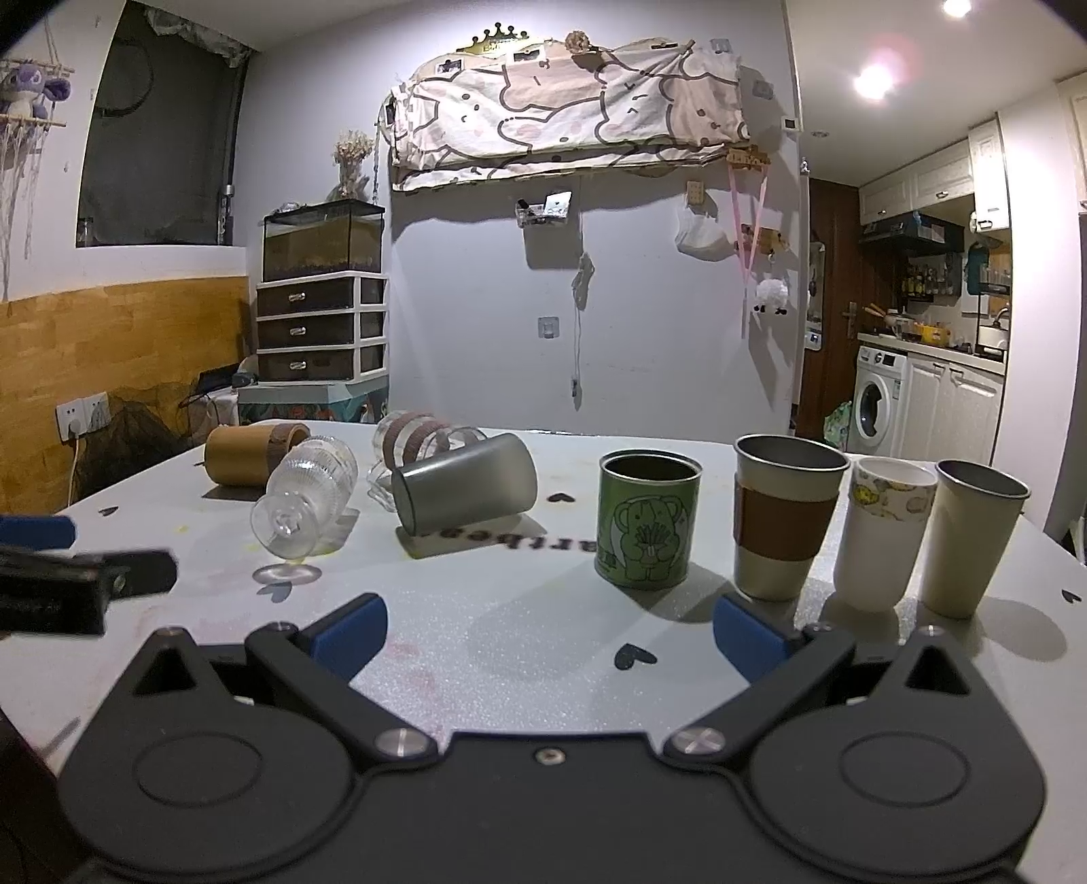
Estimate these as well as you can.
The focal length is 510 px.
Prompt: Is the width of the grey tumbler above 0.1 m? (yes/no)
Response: no

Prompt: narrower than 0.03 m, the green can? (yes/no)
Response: no

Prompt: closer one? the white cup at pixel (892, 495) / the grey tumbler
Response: Between the white cup at pixel (892, 495) and the grey tumbler, the one more in the foreground is the white cup.

